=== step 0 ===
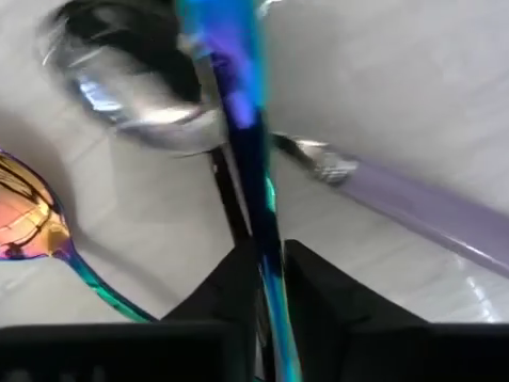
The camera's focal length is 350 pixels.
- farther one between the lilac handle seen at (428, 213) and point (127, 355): The lilac handle seen at (428, 213).
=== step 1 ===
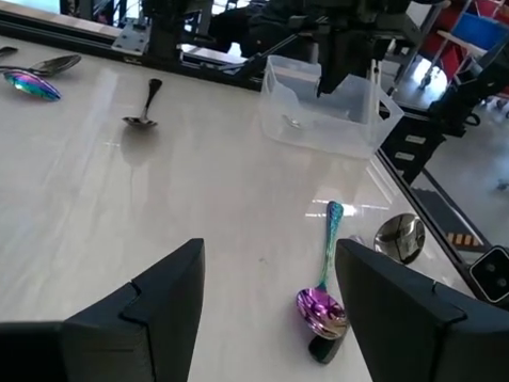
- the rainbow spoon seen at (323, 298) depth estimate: 28.4 centimetres.
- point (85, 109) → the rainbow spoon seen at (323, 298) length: 36.3 centimetres.
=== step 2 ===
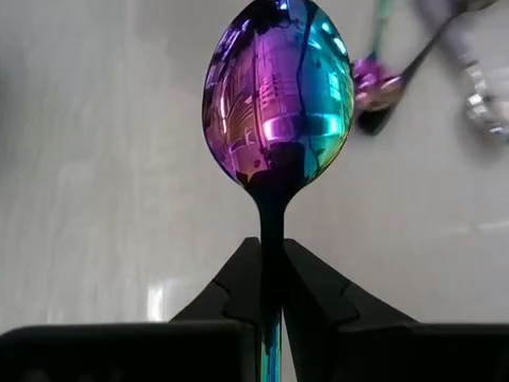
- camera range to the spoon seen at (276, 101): 8.8 centimetres.
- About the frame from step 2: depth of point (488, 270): 22.1 centimetres.
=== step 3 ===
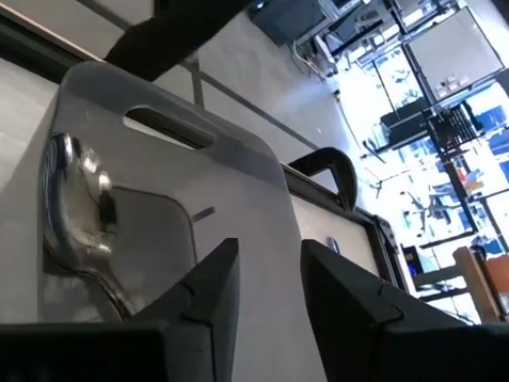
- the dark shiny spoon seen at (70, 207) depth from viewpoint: 15.5 centimetres.
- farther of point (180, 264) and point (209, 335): Point (180, 264).
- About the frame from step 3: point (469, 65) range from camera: 309.8 centimetres.
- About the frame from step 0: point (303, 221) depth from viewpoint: 10.1 centimetres.
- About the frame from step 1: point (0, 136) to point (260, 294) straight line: 30.6 centimetres.
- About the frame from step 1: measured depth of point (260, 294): 28.7 centimetres.
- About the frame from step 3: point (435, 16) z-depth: 311.0 centimetres.
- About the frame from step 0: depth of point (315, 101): 9.0 centimetres.
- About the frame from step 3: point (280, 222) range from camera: 21.7 centimetres.
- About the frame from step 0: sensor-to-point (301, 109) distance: 9.1 centimetres.
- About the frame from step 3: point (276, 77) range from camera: 271.2 centimetres.
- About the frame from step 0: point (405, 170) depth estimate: 9.4 centimetres.
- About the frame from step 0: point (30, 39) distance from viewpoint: 9.4 centimetres.
